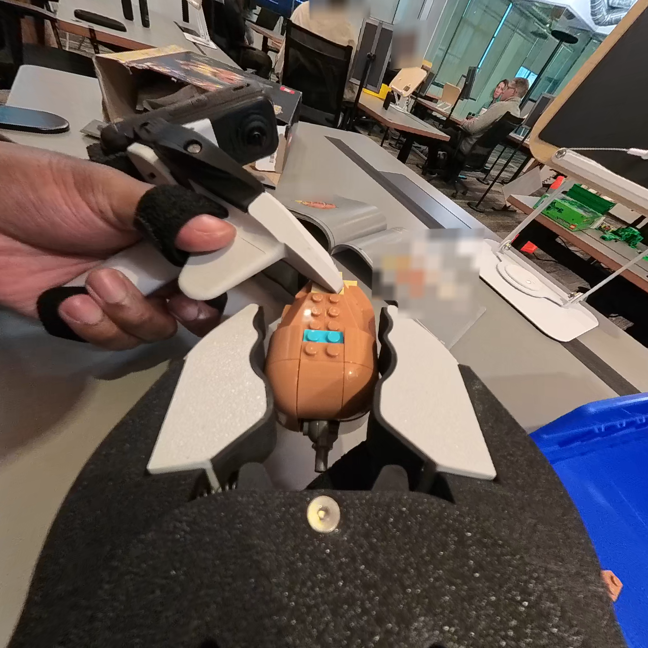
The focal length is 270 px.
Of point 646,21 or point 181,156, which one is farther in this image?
point 646,21

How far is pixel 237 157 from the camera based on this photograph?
0.202 m

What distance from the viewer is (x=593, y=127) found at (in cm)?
37.9

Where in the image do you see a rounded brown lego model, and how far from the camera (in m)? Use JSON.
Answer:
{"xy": [321, 371], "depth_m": 0.098}

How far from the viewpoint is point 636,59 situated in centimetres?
34.9

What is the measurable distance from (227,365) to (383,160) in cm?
78.7

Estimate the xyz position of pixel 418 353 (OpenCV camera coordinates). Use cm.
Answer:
(3.3, 1.0, 9.6)

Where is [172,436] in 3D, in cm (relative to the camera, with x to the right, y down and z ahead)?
(-3.7, 2.8, 6.7)

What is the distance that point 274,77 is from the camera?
354.7 centimetres

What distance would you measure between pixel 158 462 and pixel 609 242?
2.048m

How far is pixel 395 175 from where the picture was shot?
65.3 centimetres

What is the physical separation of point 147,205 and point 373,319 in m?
0.110

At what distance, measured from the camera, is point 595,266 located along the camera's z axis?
1369 mm

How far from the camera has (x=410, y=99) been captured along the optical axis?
425.4cm

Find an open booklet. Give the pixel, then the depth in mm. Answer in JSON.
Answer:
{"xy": [350, 221], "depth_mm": 371}

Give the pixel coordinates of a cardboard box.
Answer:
(158, 73)

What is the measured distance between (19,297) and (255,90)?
18.6cm

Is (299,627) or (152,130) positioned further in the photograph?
(152,130)

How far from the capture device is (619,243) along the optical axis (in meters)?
1.431

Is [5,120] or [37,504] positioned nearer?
[37,504]
